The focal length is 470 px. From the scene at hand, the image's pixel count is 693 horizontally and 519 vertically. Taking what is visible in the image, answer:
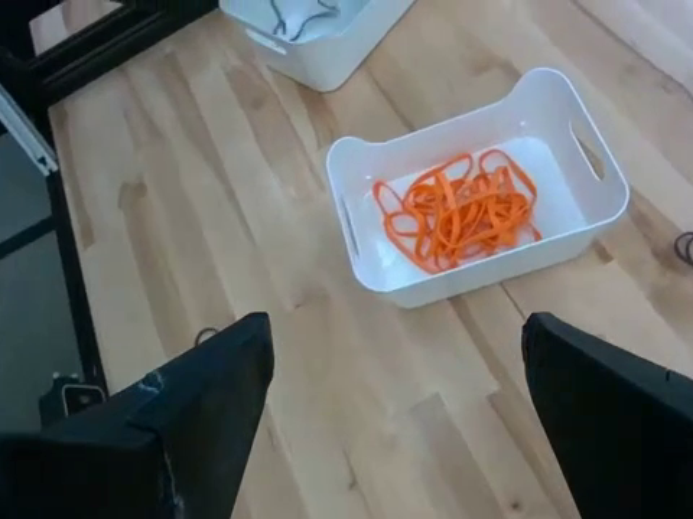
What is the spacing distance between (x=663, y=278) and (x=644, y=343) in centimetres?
5.4

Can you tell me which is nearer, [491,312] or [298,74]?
[491,312]

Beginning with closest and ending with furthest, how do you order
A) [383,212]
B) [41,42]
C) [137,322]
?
[383,212] < [137,322] < [41,42]

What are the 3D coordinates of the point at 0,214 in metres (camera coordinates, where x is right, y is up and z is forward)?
(-1.286, 0.169, 1.774)

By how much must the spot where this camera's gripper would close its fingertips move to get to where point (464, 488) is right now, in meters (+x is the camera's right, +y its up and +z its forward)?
(0.073, -0.150, 0.233)

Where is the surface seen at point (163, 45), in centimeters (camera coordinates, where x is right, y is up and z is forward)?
(-23.6, 27.7, 61.0)

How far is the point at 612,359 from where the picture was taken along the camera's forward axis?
0.079 metres

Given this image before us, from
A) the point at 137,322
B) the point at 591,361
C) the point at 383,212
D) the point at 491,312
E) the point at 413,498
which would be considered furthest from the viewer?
the point at 137,322

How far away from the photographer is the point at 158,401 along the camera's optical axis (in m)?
0.065

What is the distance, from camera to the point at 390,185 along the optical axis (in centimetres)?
43.8

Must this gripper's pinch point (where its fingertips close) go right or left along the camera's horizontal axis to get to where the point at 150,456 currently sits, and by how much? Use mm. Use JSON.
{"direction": "left", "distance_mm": 37}

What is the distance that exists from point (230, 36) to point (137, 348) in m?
0.386

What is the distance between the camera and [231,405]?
0.081m

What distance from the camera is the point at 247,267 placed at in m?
0.456

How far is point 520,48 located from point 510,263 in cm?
25.3

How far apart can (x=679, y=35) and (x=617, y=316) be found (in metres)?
0.279

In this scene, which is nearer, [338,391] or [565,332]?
[565,332]

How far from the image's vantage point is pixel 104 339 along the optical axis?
1.541 ft

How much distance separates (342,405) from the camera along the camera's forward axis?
0.386 meters

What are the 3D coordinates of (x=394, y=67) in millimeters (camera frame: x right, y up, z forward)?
(52, 205, 496)

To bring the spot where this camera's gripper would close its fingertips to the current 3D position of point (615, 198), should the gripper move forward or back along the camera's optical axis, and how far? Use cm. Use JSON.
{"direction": "forward", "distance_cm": 21.0}

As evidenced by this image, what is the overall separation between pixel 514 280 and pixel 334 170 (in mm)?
173

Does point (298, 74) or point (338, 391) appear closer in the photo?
point (338, 391)

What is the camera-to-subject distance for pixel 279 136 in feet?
1.652

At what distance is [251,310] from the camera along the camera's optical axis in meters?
0.438

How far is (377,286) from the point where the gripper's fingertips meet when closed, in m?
0.298

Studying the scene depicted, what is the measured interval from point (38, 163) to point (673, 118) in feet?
2.230
